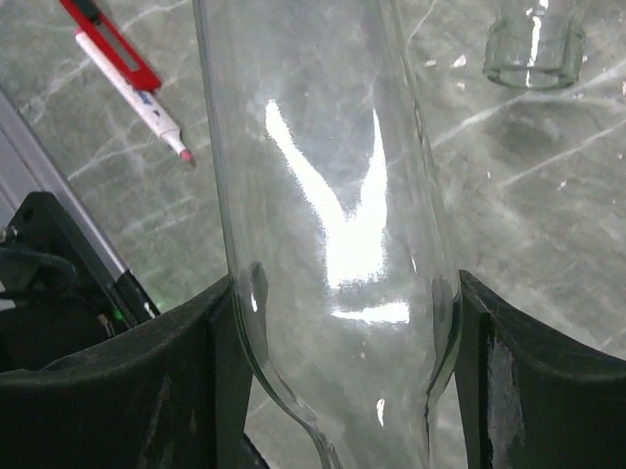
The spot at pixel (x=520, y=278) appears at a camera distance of 0.19 meters.
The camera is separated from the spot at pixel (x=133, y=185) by 0.29 meters.
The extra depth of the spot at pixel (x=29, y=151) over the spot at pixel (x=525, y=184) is 0.15 meters.
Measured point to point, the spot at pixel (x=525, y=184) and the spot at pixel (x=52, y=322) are 0.24 meters apart.
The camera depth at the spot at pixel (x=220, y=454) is 0.11 meters.
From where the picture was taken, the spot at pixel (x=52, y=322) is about 0.27 meters away.
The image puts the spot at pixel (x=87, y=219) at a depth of 0.31 meters.
